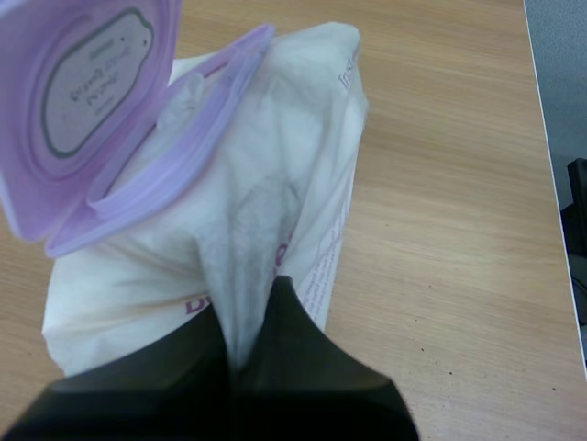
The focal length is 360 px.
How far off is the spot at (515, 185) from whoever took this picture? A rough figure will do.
24 cm, roughly.
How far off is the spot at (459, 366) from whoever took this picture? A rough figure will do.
18 cm, roughly.
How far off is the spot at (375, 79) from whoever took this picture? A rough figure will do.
28 cm, roughly.
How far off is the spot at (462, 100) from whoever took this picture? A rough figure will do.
28 cm, roughly.
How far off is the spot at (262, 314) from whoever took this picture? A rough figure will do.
9 cm, roughly.
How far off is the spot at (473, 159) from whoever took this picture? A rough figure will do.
25 cm, roughly.
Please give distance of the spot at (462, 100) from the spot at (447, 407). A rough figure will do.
Looks like 22 cm.
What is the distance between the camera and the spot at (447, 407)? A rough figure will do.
The spot at (447, 407) sits about 17 cm away.
